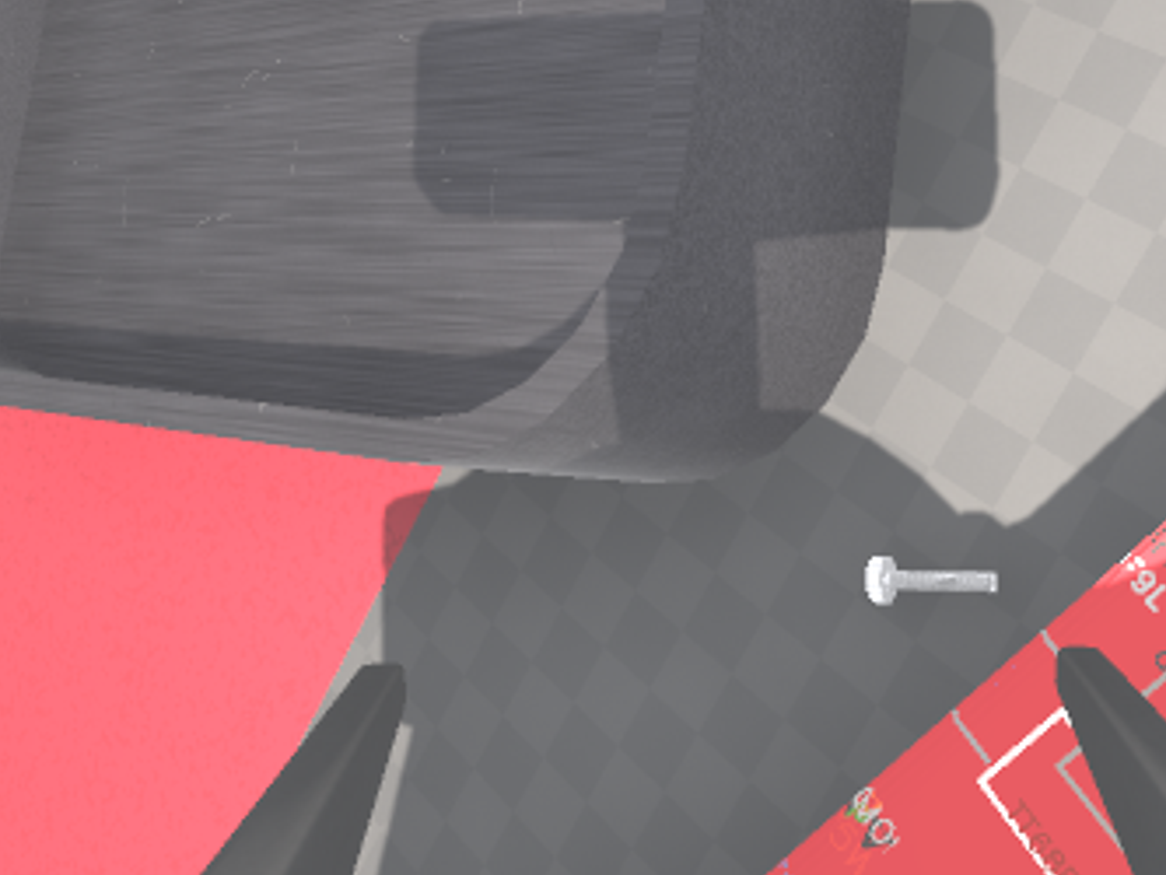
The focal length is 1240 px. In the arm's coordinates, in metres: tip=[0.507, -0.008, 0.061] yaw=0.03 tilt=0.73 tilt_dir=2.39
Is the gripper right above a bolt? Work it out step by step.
Bolt: at (894, 579)
Where the gripper would land if lowered straight down: (973, 635)
Error right in the picture: about -0.010 m
Error up in the picture: about 0.008 m
Picture right, in the arm's axes = (cos(yaw), sin(yaw)) = (cos(0.03), sin(0.03)) = (1.000, 0.030)
Picture up, in the arm's axes = (-sin(yaw), cos(yaw)) = (-0.030, 1.000)
Move = error right * picture right + error up * picture up = -0.010 * (1.000, 0.030) + 0.008 * (-0.030, 1.000) = (-0.010, 0.008) m
New position = tip + move = (0.507, -0.008) + (-0.010, 0.008) = (0.497, 0.000) m
Length of the move = sqrt((-0.010)^2 + 0.008^2) = 0.013 m
Lined up (within 0.02 m)? 0.013 < 0.02, so yes
